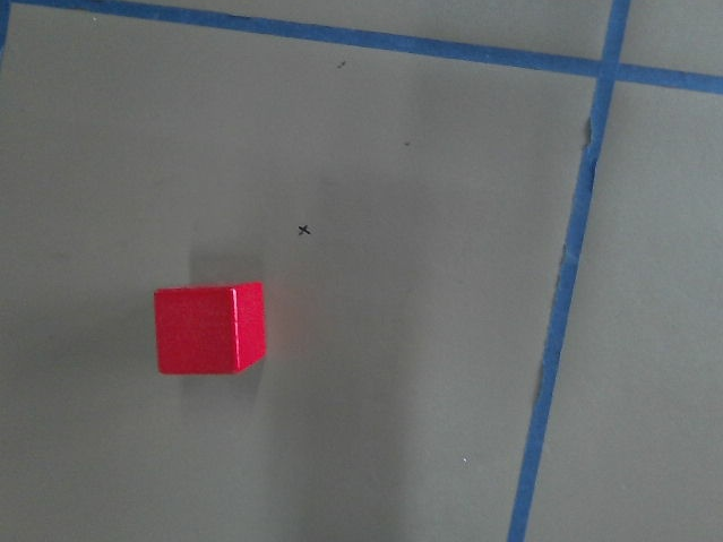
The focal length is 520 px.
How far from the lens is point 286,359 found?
34.2 centimetres

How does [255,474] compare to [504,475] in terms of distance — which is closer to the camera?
[504,475]

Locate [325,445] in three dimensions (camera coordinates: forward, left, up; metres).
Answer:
(0.340, 0.023, -0.113)

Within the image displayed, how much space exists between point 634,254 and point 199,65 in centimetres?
29.6

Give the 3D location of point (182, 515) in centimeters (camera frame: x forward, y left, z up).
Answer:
(35.6, 12.1, -16.6)

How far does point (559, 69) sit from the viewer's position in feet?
1.018

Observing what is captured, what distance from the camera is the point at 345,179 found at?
1.086 feet

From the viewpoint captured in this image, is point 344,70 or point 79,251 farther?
point 79,251

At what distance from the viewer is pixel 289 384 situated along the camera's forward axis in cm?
34.2

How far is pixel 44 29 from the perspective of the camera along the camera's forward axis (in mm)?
355

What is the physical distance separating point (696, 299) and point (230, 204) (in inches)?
11.47

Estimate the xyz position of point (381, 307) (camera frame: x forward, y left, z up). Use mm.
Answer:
(332, -13, -23)

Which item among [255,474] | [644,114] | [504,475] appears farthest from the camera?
[255,474]

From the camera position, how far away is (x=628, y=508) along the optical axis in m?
0.317

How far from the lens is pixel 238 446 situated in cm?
34.8

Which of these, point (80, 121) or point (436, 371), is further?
point (80, 121)

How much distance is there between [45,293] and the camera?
362mm

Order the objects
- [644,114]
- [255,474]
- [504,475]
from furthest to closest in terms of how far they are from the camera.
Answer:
[255,474], [504,475], [644,114]

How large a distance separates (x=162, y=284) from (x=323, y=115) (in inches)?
6.08

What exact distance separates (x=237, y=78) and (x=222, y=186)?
7.0 cm

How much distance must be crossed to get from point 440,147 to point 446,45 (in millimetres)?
62

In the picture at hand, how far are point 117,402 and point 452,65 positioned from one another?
0.313 meters

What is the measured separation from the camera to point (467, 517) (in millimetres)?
330
